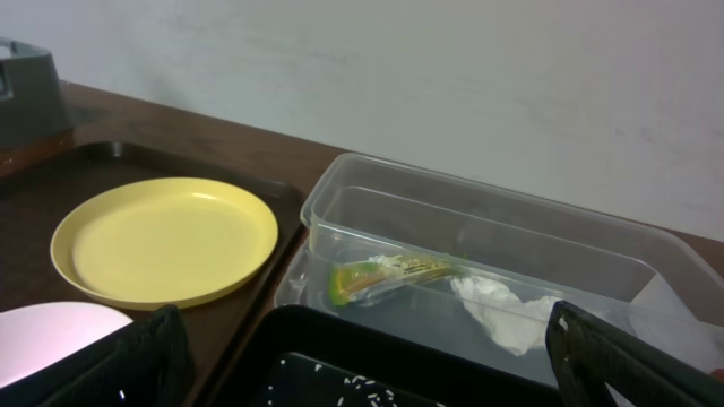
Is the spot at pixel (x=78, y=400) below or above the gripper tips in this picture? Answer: Below
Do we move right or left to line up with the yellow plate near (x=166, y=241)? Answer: Left
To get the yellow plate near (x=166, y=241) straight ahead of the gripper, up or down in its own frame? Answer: Down
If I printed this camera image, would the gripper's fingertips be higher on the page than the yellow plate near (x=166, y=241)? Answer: No
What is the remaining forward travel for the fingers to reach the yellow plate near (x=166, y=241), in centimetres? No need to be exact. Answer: 23 cm
